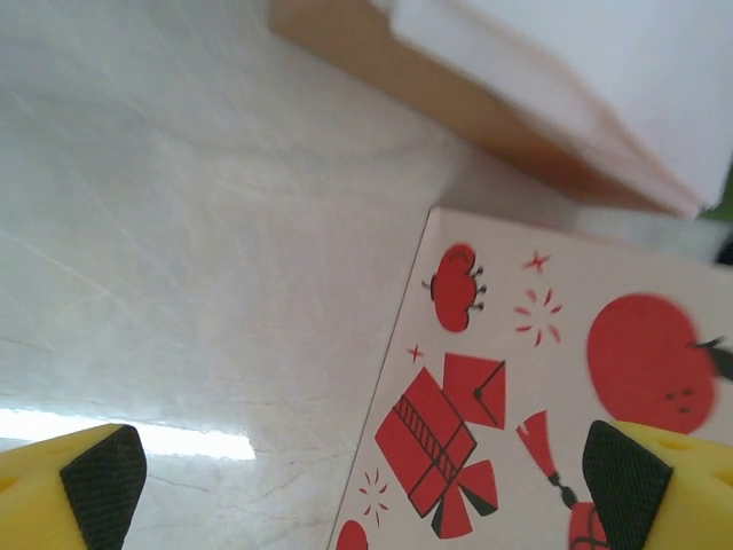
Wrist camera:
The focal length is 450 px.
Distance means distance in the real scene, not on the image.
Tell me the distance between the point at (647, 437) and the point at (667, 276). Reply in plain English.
Going straight from the point at (647, 437) to the point at (667, 276) covers 7.0cm.

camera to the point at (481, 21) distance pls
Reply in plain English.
From the lens, the point at (481, 21) is about 12.7cm away.

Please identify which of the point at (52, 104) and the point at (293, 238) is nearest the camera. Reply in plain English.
Of the point at (52, 104) and the point at (293, 238), the camera is closer to the point at (52, 104).

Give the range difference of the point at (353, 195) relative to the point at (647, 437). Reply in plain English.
In this image, the point at (353, 195) is behind the point at (647, 437) by roughly 11.2cm.

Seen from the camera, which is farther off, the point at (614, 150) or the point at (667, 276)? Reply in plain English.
In this photo, of the point at (614, 150) and the point at (667, 276), the more distant one is the point at (614, 150).

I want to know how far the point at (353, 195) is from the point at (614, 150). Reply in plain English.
The segment joining the point at (353, 195) and the point at (614, 150) has a length of 10.4cm.

